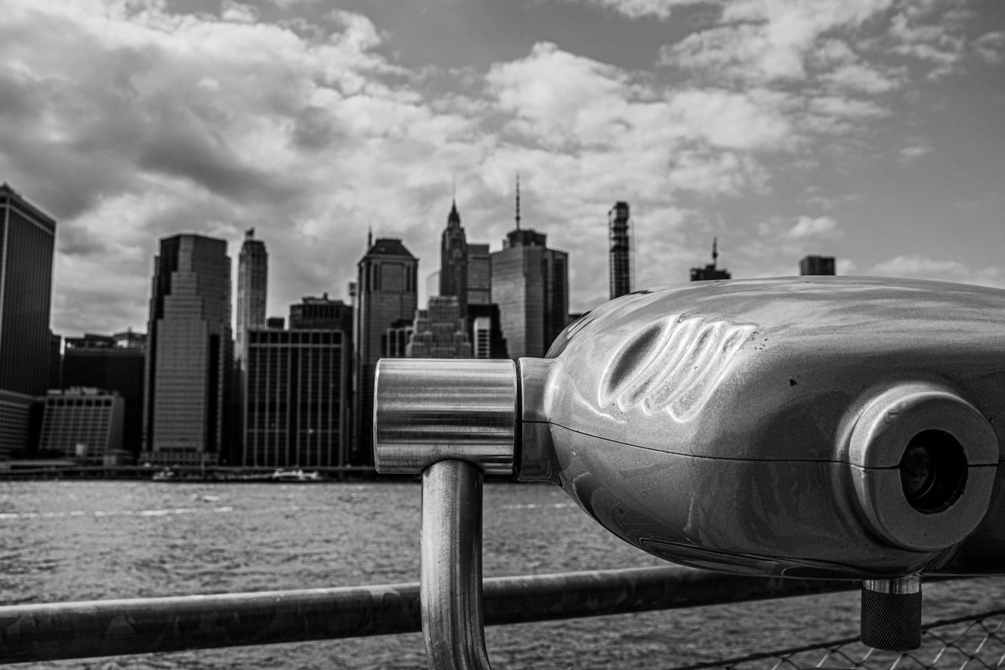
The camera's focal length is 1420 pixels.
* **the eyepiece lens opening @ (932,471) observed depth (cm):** 56.7
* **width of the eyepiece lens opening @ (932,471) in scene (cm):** 3.3
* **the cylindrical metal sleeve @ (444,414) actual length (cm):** 6.8
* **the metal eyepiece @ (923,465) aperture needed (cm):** 6.6
